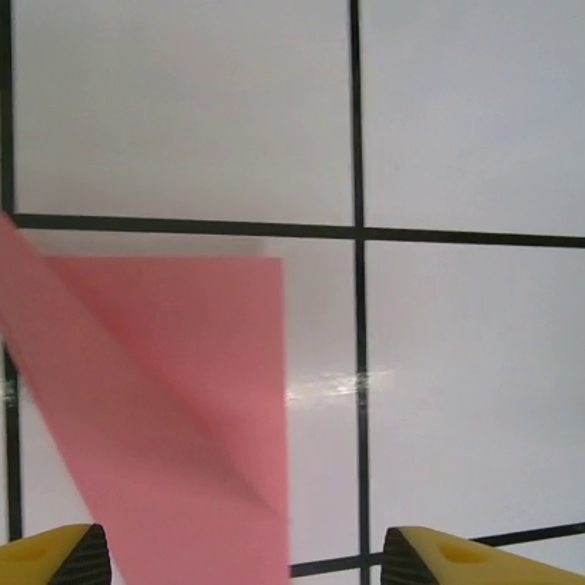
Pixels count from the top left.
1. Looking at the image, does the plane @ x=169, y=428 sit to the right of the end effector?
nope
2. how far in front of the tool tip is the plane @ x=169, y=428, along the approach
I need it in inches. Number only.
2.3
